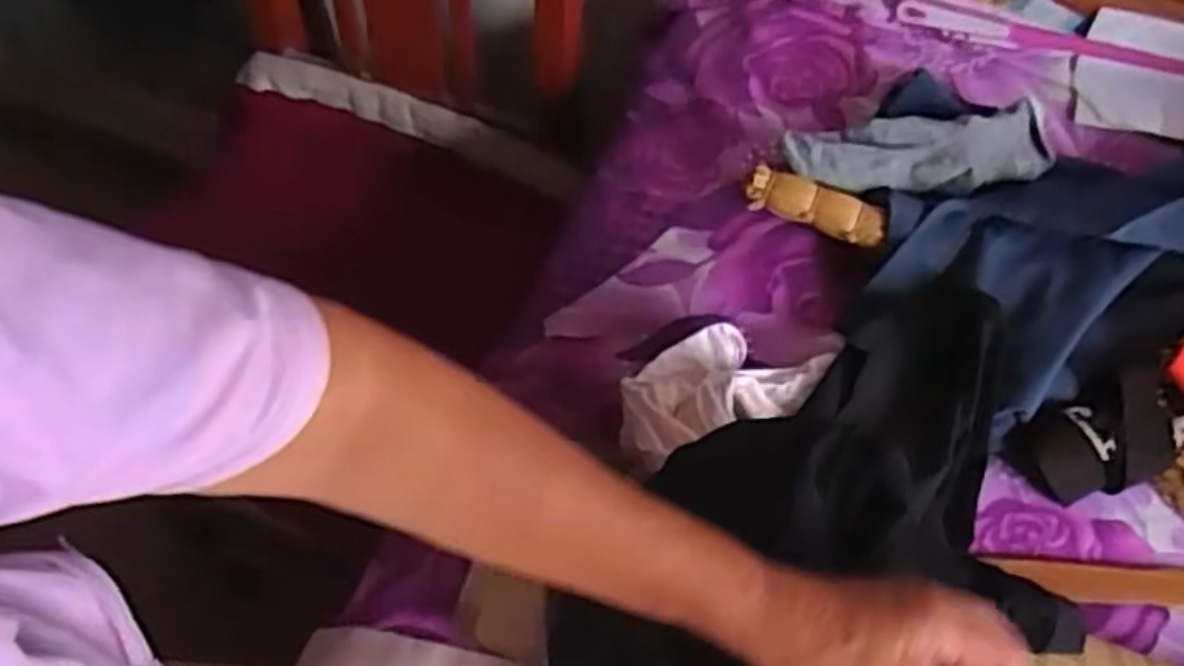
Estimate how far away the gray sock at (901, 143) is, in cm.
73.9
